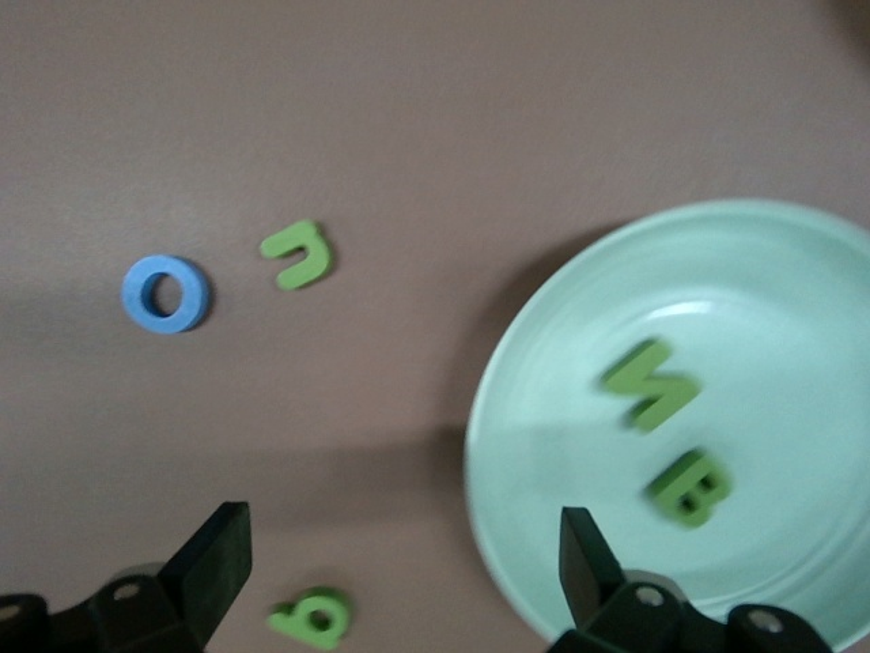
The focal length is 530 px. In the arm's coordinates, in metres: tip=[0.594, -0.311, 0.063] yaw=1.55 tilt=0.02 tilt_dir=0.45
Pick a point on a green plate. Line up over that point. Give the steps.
Green plate: at (753, 286)
Where the gripper would land: (414, 457)
Error right in the image ≈ 0.142 m
Error up in the image ≈ 0.073 m
Image right, in the arm's axes = (cos(yaw), sin(yaw)) = (cos(1.55), sin(1.55)) = (0.021, 1.000)
Image up, in the arm's axes = (-sin(yaw), cos(yaw)) = (-1.000, 0.021)
Move = error right × image right + error up × image up = 0.142 × (0.021, 1.000) + 0.073 × (-1.000, 0.021) = (-0.070, 0.144) m
Goal = tip + move = (0.594, -0.311) + (-0.070, 0.144) = (0.524, -0.167) m
Length of the move = √((-0.070)² + 0.144²) = 0.160 m
Lined up before the move (within 0.02 m)? 0.160 ≥ 0.02, so no
